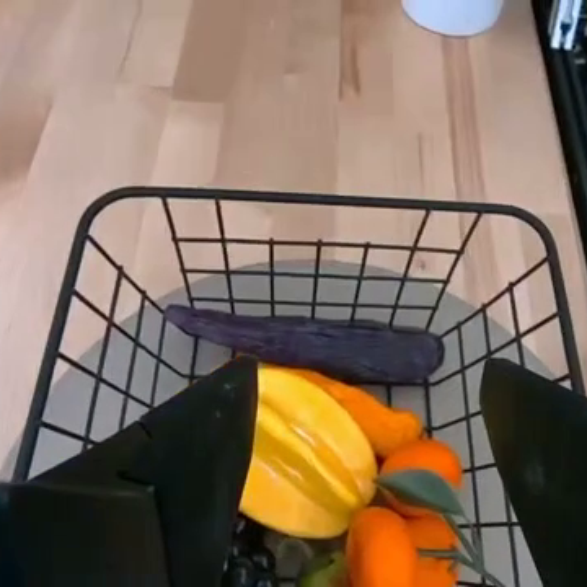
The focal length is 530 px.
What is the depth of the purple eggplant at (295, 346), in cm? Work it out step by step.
True span ≈ 16.0 cm
Endpoints: (197, 338), (442, 359)
Span in pixels = √((442 − 197)² + (359 − 338)²) = 246 px
Depth = focal length × true span / span in pixels = 530 × 16.0 / 246 = 34.5 cm
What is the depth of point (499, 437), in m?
0.095
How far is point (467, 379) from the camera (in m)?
0.390
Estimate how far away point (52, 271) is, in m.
0.408
